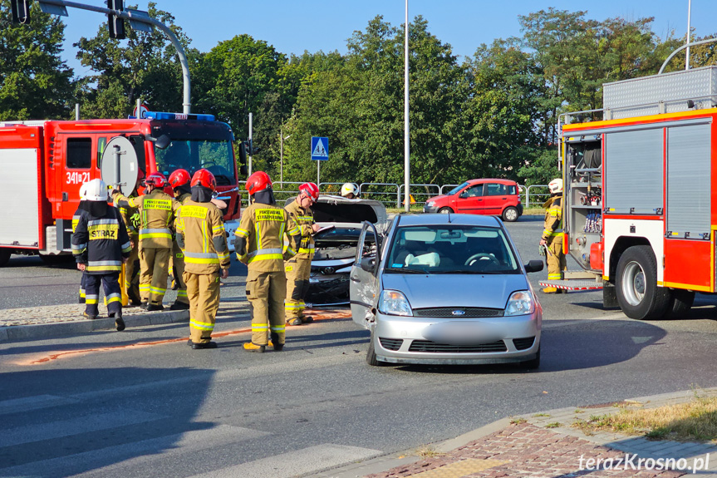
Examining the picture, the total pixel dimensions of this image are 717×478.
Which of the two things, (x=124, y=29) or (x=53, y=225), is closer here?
(x=53, y=225)

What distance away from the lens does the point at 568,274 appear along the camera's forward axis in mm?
13977

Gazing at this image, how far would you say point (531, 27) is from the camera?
57812 mm

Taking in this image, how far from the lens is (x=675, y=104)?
11.8 metres

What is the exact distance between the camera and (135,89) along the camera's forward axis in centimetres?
7500

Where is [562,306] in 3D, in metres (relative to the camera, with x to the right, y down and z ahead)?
(3.21, 1.06, 13.75)

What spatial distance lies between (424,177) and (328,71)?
23166 millimetres

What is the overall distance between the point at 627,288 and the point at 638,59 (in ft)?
155

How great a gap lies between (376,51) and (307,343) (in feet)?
184

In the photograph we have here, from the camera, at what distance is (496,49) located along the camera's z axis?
60.1 metres

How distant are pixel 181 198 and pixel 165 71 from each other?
65.7 meters

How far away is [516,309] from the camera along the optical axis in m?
8.21

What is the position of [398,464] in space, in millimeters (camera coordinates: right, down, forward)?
(240, 1357, 5281)

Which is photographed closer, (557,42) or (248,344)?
(248,344)

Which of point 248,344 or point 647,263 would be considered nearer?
point 248,344

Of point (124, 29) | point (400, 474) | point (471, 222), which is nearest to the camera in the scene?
point (400, 474)

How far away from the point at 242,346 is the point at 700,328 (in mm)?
5856

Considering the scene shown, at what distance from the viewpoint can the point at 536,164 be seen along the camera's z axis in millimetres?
54562

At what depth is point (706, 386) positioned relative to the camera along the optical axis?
7.72 m

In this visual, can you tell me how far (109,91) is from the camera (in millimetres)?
70812

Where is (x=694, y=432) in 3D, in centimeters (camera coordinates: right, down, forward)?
(213, 123, 555)

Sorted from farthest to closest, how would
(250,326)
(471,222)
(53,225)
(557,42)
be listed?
(557,42) > (53,225) > (250,326) > (471,222)

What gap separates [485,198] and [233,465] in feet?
108
